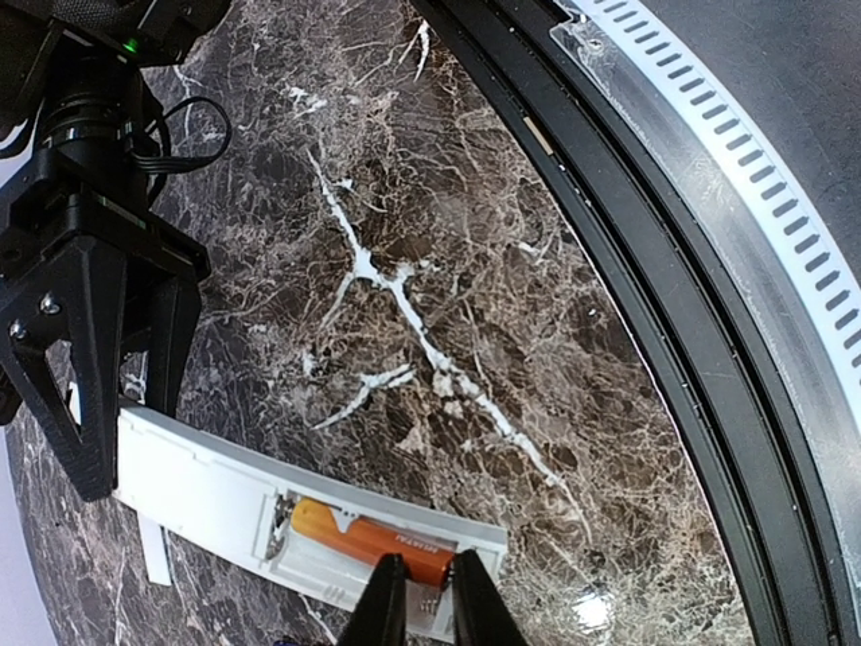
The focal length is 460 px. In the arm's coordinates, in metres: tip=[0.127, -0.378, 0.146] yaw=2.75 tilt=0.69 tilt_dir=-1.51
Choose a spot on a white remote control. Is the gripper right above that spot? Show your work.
White remote control: pixel (202, 491)
Where the gripper would land: (430, 569)
Error right in the image ≈ -0.064 m
Error up in the image ≈ 0.013 m
Image right, in the arm's axes = (cos(yaw), sin(yaw)) = (cos(2.75), sin(2.75)) = (-0.924, 0.382)
Image up, in the arm's axes = (-sin(yaw), cos(yaw)) = (-0.382, -0.924)
Move = error right × image right + error up × image up = -0.064 × (-0.924, 0.382) + 0.013 × (-0.382, -0.924) = (0.054, -0.036) m
Goal = tip + move = (0.127, -0.378) + (0.054, -0.036) = (0.181, -0.414) m
Length of the move = √(0.054² + (-0.036)²) = 0.065 m
Lined up (within 0.02 m)? 0.065 ≥ 0.02, so no
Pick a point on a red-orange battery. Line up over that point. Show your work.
Red-orange battery: pixel (357, 532)
Where the gripper would land: (430, 569)
Error right in the image ≈ -0.018 m
Error up in the image ≈ 0.007 m
Image right, in the arm's axes = (cos(yaw), sin(yaw)) = (cos(2.75), sin(2.75)) = (-0.924, 0.382)
Image up, in the arm's axes = (-sin(yaw), cos(yaw)) = (-0.382, -0.924)
Move = error right × image right + error up × image up = -0.018 × (-0.924, 0.382) + 0.007 × (-0.382, -0.924) = (0.014, -0.013) m
Goal = tip + move = (0.127, -0.378) + (0.014, -0.013) = (0.141, -0.391) m
Length of the move = √(0.014² + (-0.013)²) = 0.019 m
Lined up before the move (within 0.02 m)? 0.019 < 0.02, so yes
